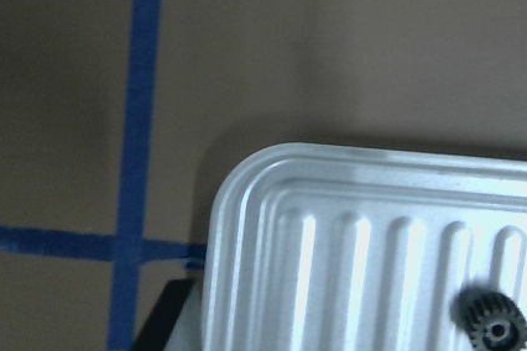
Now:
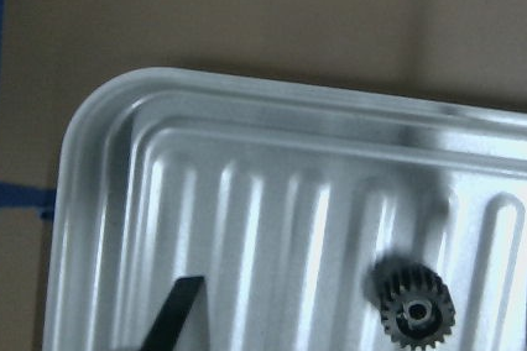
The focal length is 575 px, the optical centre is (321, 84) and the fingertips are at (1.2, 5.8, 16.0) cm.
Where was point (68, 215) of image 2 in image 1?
[214, 264]
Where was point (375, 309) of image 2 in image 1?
[461, 330]
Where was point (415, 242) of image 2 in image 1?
[491, 274]
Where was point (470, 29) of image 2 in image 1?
out of view
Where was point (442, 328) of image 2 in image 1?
[519, 343]
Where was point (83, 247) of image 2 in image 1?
[223, 290]
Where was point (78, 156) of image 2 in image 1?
[222, 215]
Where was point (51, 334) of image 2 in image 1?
out of view
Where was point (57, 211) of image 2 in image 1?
[207, 262]
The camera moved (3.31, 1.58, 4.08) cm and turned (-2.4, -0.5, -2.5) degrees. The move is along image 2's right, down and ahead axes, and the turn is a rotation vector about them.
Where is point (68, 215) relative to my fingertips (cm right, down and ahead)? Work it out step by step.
Same point in image 1: (214, 264)
Lens distortion: small
Corrected for the turn = (214, 264) rotated by (2.4, 0.5, 2.5) degrees = (213, 233)
Disparity in x = 213 − 68 = 145 px
Pixels from centre = 213 − 321 = -108 px
Depth = (focal length × move right − pixels from centre × move ahead) / disparity = (575 × 3.31 − (-108) × 4.08) / 145 = (1903.25 − (-440.64)) / 145 = 2343.89 / 145 = 16.2 cm
Right of the camera = (x − centre x) × depth / focal length = (68 − 321) × 16.2 / 575 = -7.1 cm
Down from the camera = (y − centre y) × depth / focal length = (215 − 84) × 16.2 / 575 = 3.7 cm
Offset = (right, down, depth) − fingertips = (-7.1, 3.7, 16.2) − (1.2, 5.8, 16.0) = (-8.3, -2.1, 0.2) cm
Would closing now pinch that exact spot? no
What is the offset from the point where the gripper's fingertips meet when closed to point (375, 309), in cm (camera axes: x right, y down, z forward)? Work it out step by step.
Same point in image 1: (461, 330)
Lens distortion: small
Corrected for the turn = (461, 330) rotated by (2.4, 0.5, 2.5) degrees = (454, 308)
Disparity in x = 454 − 375 = 79 px
Pixels from centre = 454 − 321 = 133 px
Depth = (focal length × move right − pixels from centre × move ahead) / disparity = (575 × 3.31 − 133 × 4.08) / 79 = (1903.25 − 542.64) / 79 = 1360.61 / 79 = 17.2 cm
Right of the camera = (x − centre x) × depth / focal length = (375 − 321) × 17.2 / 575 = 1.6 cm
Down from the camera = (y − centre y) × depth / focal length = (309 − 84) × 17.2 / 575 = 6.7 cm
Offset = (right, down, depth) − fingertips = (1.6, 6.7, 17.2) − (1.2, 5.8, 16.0) = (0.4, 0.9, 1.2) cm
Would closing now pinch that exact spot? maybe
